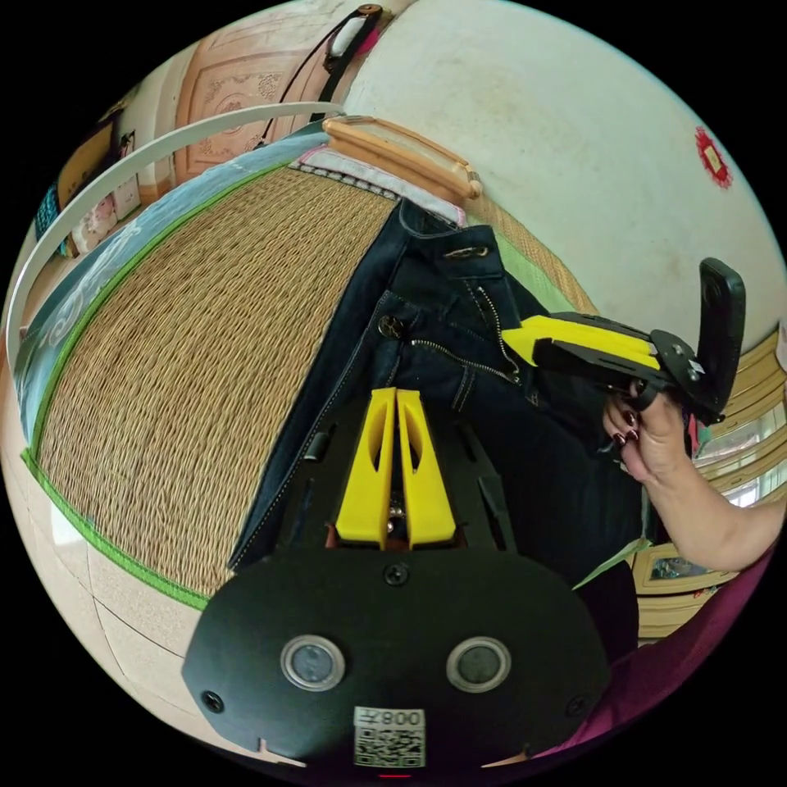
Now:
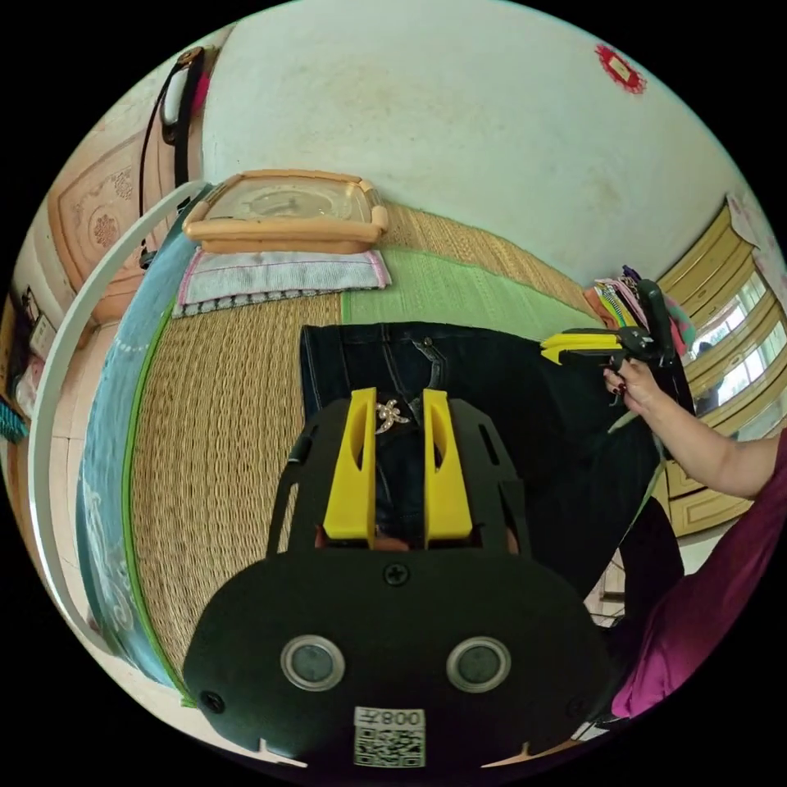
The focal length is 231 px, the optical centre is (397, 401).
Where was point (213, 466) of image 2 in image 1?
[268, 242]
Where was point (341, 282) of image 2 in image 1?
[429, 205]
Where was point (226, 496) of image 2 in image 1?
[263, 262]
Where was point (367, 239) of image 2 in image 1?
[461, 191]
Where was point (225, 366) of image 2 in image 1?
[317, 203]
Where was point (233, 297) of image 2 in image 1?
[343, 175]
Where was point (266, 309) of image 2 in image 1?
[364, 193]
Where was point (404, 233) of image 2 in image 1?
[488, 215]
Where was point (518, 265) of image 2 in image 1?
[573, 292]
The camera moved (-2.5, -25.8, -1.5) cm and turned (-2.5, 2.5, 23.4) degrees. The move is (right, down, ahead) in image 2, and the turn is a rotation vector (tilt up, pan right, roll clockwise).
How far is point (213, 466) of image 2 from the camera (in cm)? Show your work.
Match in image 1: (268, 242)
Lens distortion: too large to triangulate
Depth: about 27.8 cm
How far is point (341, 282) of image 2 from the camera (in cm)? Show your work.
Match in image 1: (429, 205)
Lens distortion: too large to triangulate
Depth: about 46.8 cm
